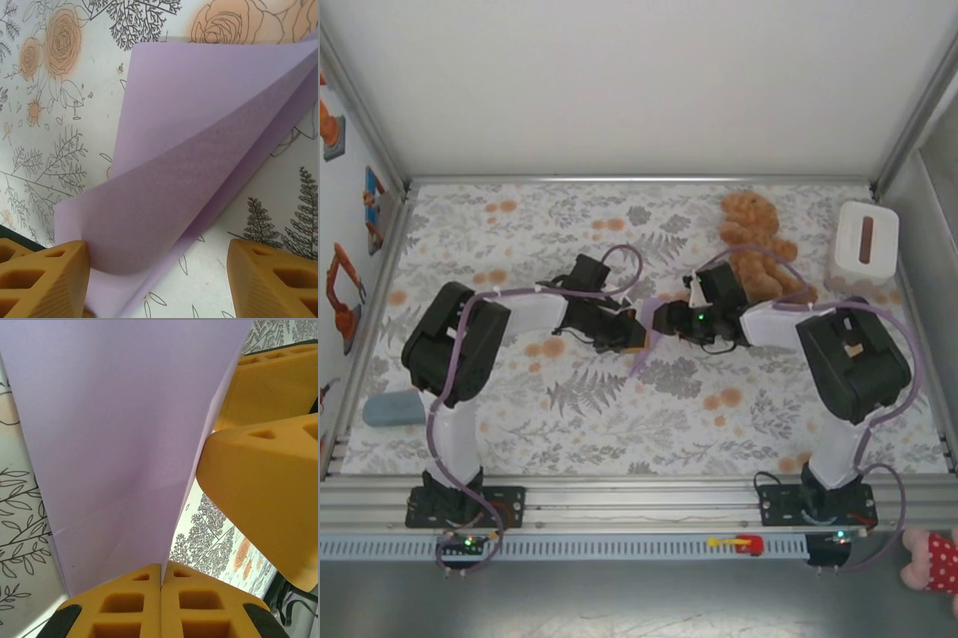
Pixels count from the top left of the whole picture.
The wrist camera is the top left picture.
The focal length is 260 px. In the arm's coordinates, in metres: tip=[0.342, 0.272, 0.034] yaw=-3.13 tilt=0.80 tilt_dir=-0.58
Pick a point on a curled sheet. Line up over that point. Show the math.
Curled sheet: pixel (209, 132)
Spot straight below the gripper: (158, 253)
Offset right in the picture: about 0.020 m
Offset up in the picture: about 0.043 m
Picture right, in the arm's axes = (cos(yaw), sin(yaw)) = (cos(-3.13), sin(-3.13)) = (-1.000, -0.012)
Picture up, in the arm's axes = (-sin(yaw), cos(yaw)) = (0.012, -1.000)
Move = offset right * picture right + offset up * picture up = 0.020 * (-1.000, -0.012) + 0.043 * (0.012, -1.000) = (-0.019, -0.043) m
Goal = tip + move = (0.342, 0.272) + (-0.019, -0.043) = (0.323, 0.229) m
Length of the move = sqrt((-0.019)^2 + (-0.043)^2) = 0.047 m
Already lined up (within 0.02 m)? 0.047 >= 0.02, so no
